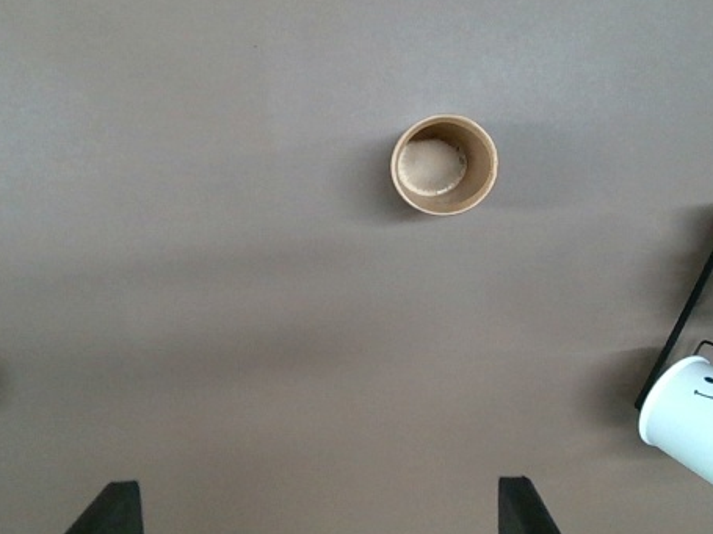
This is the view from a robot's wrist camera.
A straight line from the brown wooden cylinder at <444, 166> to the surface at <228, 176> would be 0.21 m long.
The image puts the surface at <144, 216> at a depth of 0.62 m.
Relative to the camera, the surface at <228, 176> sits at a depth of 0.60 m.
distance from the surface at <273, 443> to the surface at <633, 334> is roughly 0.40 m
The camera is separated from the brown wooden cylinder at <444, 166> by 0.59 m.
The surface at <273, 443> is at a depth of 0.66 m.
